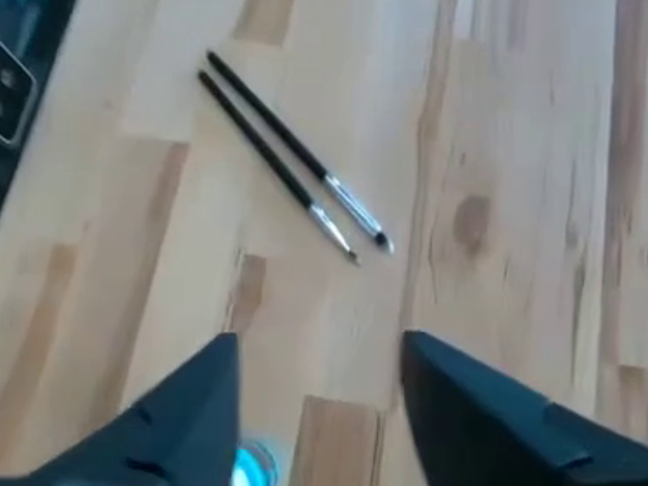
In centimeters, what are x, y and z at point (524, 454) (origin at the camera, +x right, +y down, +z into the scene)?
(2.3, 2.4, 6.5)

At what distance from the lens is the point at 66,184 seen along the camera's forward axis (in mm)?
298

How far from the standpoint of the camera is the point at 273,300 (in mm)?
280

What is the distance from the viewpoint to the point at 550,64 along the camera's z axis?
0.322 metres

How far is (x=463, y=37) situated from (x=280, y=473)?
255 millimetres

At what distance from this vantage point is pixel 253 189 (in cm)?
29.8

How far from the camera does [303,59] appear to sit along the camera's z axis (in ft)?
1.060

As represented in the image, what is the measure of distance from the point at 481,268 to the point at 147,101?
204 millimetres

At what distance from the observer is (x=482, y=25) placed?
330 millimetres

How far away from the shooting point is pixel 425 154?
1.000 ft

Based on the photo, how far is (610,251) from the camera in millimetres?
288

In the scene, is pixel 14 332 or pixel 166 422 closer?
pixel 166 422

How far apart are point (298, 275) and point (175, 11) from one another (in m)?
0.182

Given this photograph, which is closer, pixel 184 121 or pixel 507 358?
pixel 507 358

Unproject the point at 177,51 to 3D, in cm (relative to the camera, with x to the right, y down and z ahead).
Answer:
(-8.7, -11.3, 32.5)

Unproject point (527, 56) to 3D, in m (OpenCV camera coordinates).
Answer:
(0.113, -0.104, 0.323)

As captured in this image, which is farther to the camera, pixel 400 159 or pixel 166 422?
pixel 400 159

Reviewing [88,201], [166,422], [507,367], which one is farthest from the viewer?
[88,201]

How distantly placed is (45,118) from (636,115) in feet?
1.072

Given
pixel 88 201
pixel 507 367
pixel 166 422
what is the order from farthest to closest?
pixel 88 201 > pixel 507 367 > pixel 166 422

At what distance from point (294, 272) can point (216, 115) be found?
0.334ft

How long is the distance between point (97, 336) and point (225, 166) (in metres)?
0.111

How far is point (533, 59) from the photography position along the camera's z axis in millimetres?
323
